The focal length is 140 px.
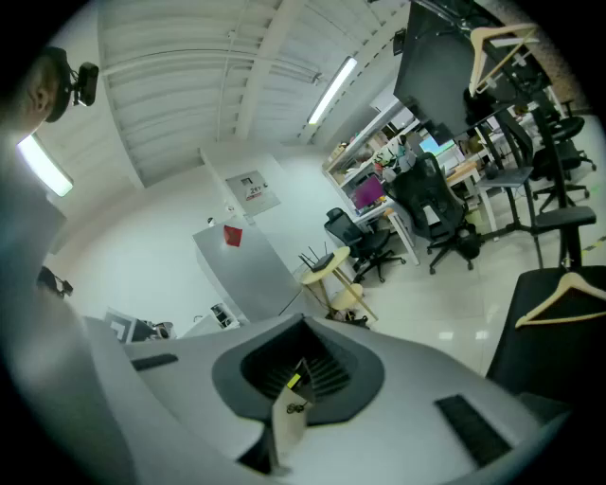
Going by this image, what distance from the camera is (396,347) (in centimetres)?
5.5

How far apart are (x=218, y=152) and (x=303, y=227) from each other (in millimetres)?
1679

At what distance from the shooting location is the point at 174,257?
120.7cm

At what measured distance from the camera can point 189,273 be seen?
1234 millimetres

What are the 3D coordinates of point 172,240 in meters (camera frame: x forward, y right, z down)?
(1.246, -1.416, -0.003)

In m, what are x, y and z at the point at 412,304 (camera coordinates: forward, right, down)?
(1.000, 0.953, 0.557)

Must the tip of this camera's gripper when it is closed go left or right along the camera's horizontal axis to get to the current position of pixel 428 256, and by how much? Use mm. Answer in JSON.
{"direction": "right", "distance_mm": 1296}

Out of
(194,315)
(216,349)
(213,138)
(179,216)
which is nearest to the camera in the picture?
(216,349)

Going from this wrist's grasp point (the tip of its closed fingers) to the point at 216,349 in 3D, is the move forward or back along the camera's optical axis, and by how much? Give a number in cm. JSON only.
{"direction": "back", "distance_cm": 5.1}

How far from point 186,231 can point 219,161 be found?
1073 mm

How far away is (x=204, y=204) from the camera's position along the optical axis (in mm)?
1534

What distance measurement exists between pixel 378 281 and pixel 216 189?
2382 millimetres

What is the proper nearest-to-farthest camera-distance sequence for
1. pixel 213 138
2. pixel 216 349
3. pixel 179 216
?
pixel 216 349 → pixel 179 216 → pixel 213 138

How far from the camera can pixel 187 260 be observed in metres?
1.26

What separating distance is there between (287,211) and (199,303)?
1547mm

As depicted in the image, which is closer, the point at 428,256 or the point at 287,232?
the point at 428,256

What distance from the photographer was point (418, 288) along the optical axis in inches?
41.60

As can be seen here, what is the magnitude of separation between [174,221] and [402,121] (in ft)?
8.27

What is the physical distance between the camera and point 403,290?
1190 millimetres

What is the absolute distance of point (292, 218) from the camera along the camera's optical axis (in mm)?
1988

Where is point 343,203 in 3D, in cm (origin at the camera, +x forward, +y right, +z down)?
(254.1, 75.2, -68.9)

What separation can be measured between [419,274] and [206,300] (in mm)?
2127

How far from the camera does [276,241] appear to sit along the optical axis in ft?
5.89

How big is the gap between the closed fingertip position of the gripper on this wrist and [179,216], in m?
1.92

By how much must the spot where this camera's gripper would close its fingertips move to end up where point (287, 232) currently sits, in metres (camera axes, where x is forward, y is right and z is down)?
(1.791, -0.196, -0.158)

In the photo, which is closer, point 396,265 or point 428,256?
point 428,256

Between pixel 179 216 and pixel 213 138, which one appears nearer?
pixel 179 216
